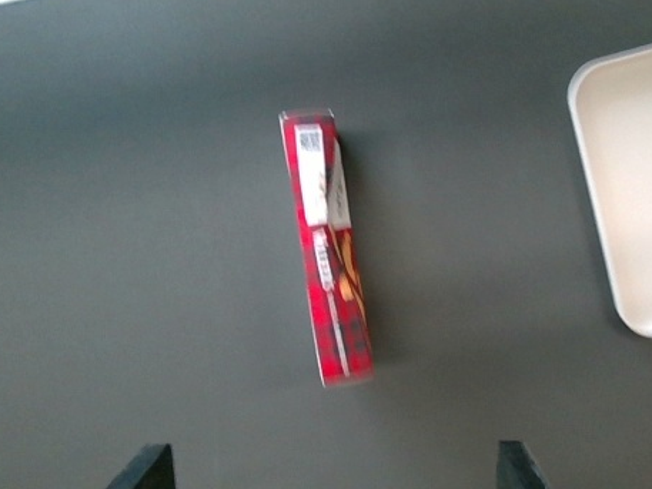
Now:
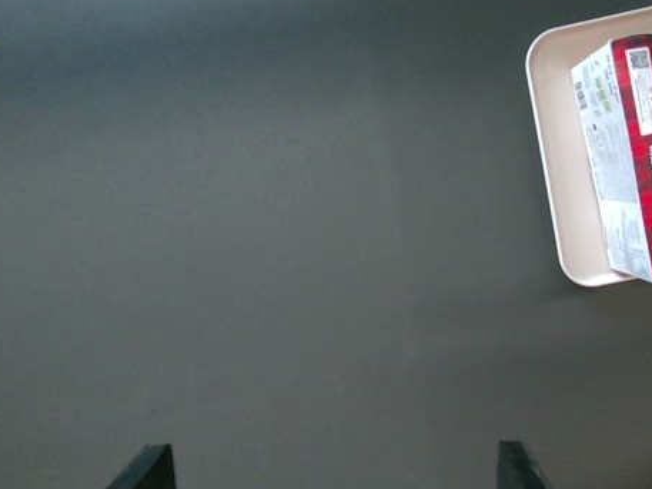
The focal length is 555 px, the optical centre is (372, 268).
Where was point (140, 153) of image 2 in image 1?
[146, 218]
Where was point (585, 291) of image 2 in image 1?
[648, 342]
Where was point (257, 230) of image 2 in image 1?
[283, 296]
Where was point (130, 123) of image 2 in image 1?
[133, 186]
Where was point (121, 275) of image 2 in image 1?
[131, 357]
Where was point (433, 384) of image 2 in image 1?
[487, 452]
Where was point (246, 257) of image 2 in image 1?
[272, 327]
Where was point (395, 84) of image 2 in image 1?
[429, 129]
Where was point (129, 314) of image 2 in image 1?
[141, 399]
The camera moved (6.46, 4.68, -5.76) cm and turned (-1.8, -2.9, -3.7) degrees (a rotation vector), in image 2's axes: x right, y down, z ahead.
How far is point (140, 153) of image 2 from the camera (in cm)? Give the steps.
Same point in image 1: (146, 218)
Lens distortion: small
Without the rotation = (146, 218) rotated by (1.8, 2.9, 3.7) degrees = (182, 188)
Disparity in x = 182 - 140 = 42 px
Pixels from centre = 182 - 372 = -190 px
Depth = (focal length · move right - pixels from centre · move ahead) / disparity = (555 · 6.46 - (-190) · (-5.76)) / 42 = (3585.3 - 1094.4) / 42 = 2490.9 / 42 = 59.3 cm
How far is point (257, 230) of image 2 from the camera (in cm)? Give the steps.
Same point in image 1: (283, 296)
Lens distortion: small
Without the rotation = (283, 296) rotated by (1.8, 2.9, 3.7) degrees = (311, 274)
Disparity in x = 311 - 257 = 54 px
Pixels from centre = 311 - 372 = -61 px
Depth = (focal length · move right - pixels from centre · move ahead) / disparity = (555 · 6.46 - (-61) · (-5.76)) / 54 = (3585.3 - 351.36) / 54 = 3233.94 / 54 = 59.9 cm
